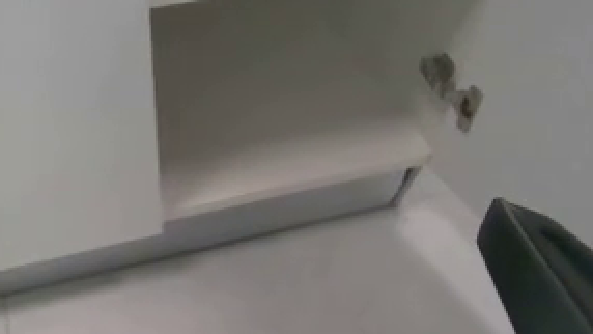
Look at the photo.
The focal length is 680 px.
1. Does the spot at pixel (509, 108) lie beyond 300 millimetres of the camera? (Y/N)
Y
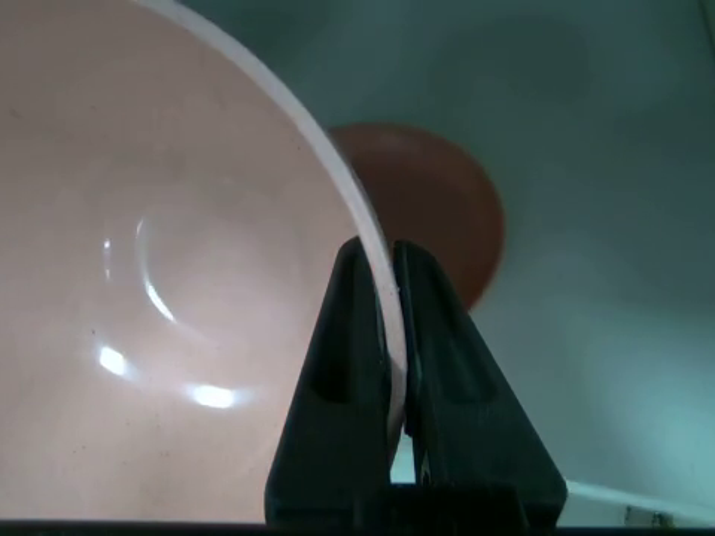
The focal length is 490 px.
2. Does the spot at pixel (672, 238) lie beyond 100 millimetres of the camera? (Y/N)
Y
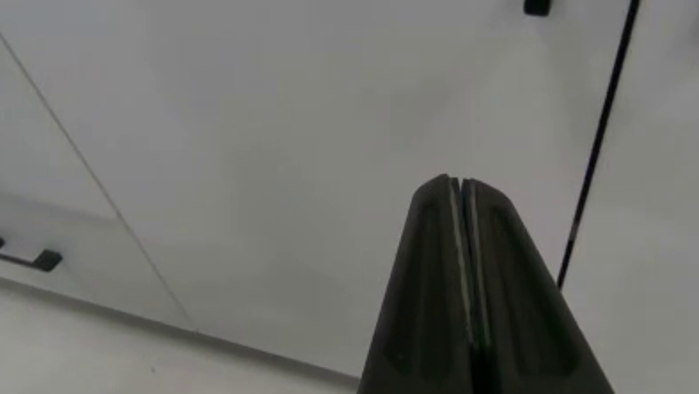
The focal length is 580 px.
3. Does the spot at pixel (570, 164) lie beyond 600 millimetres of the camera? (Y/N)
N
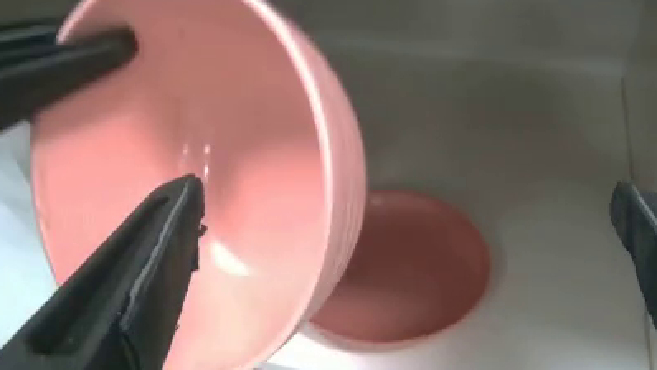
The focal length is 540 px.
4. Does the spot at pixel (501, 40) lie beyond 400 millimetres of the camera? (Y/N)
Y
